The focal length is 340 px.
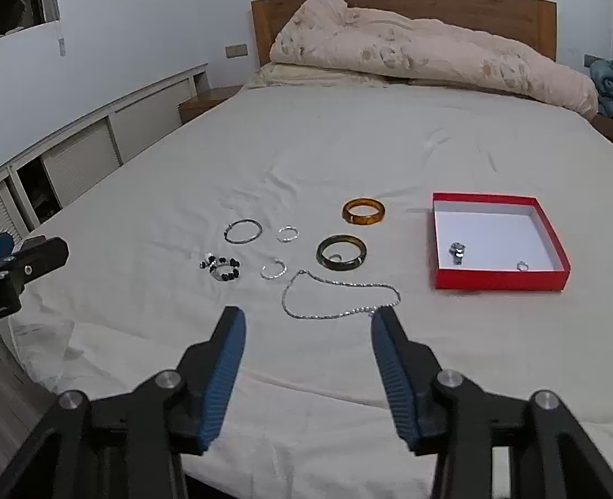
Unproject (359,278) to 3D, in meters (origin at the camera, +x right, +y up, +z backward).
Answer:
(0.075, -0.042, -0.479)

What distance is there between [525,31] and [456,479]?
2.125m

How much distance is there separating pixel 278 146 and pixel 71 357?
746mm

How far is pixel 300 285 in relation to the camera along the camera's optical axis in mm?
481

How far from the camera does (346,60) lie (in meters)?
1.429

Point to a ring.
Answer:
[522,265]

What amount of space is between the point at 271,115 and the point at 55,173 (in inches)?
41.76

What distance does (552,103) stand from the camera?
1.120m

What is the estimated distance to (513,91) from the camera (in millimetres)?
1190

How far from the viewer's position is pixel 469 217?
0.556 metres

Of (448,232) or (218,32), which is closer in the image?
(448,232)

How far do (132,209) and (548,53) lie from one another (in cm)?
212.8

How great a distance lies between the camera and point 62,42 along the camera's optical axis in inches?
40.63

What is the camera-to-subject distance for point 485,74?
1.199 m

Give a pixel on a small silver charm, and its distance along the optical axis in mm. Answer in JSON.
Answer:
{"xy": [456, 252], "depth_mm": 482}

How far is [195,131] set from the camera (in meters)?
1.169

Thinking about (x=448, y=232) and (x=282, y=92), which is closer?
(x=448, y=232)

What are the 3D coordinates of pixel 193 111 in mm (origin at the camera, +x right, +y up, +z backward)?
(-730, 873, -1969)

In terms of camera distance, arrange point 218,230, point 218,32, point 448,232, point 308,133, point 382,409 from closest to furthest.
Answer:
point 382,409, point 448,232, point 218,230, point 308,133, point 218,32
